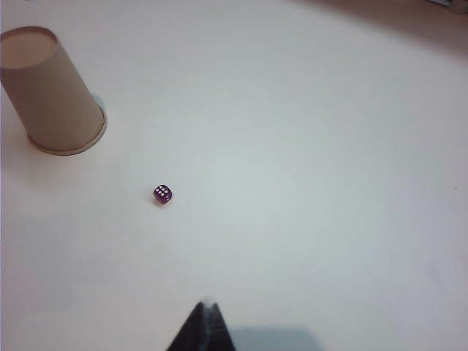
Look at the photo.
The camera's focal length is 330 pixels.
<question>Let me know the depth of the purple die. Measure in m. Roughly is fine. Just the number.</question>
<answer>0.29</answer>
